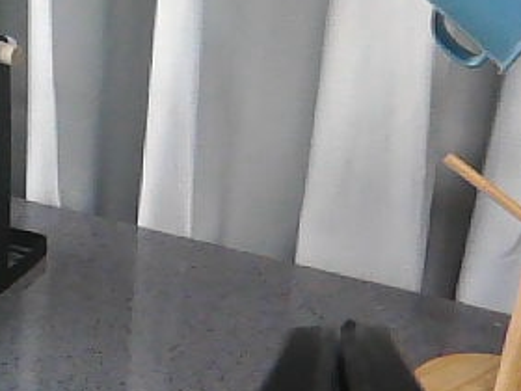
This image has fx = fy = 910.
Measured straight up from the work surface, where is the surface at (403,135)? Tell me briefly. Its height is 12.1 cm.
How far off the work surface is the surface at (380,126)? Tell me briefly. Its height is 12.3 cm.
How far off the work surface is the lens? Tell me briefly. It's 34.7 cm up.
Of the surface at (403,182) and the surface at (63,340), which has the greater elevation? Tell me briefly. The surface at (403,182) is higher.
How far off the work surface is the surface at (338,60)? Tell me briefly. Its height is 16.4 cm.
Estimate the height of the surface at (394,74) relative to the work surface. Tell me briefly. Its height is 16.4 cm.
